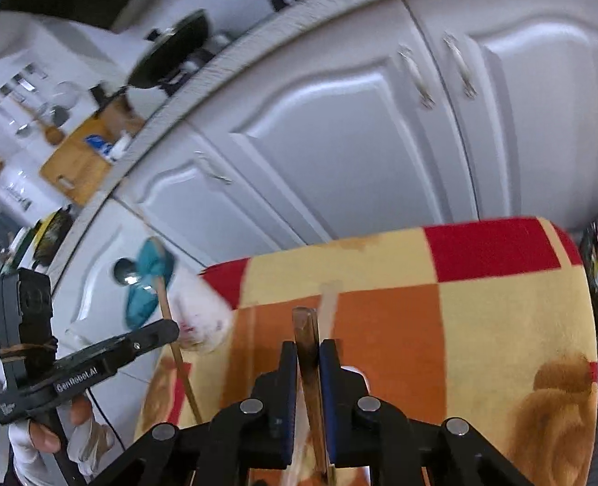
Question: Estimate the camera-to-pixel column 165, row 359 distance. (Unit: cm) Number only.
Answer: 42.5

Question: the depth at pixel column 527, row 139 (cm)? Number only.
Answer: 35.5

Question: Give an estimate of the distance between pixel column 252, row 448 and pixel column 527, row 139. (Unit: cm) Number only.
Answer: 56.1

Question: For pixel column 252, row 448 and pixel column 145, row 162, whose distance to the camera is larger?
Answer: pixel column 145, row 162

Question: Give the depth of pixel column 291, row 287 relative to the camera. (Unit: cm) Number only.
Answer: 35.3

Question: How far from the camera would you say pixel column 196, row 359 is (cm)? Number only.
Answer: 37.7

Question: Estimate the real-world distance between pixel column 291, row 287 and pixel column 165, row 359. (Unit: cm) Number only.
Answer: 27.5

